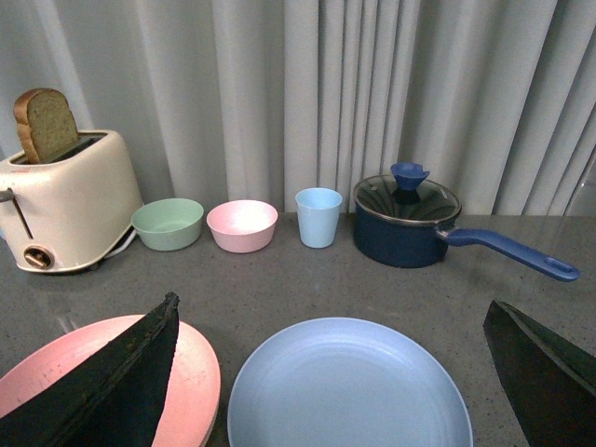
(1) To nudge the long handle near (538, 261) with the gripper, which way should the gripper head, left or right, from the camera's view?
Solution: right
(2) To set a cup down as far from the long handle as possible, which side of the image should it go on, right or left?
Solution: left
